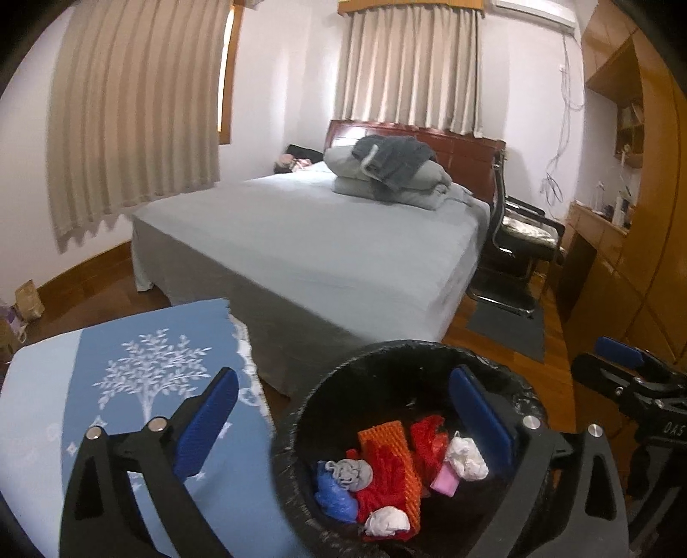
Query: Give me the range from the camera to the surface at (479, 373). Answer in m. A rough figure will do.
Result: 0.34 m
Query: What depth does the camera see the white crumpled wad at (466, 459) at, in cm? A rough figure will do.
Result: 29 cm
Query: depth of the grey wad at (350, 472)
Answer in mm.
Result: 292 mm
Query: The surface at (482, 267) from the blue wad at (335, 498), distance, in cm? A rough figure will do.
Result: 196 cm
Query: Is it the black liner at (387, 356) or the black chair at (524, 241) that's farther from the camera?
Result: the black chair
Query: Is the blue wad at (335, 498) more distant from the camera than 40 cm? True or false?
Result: false
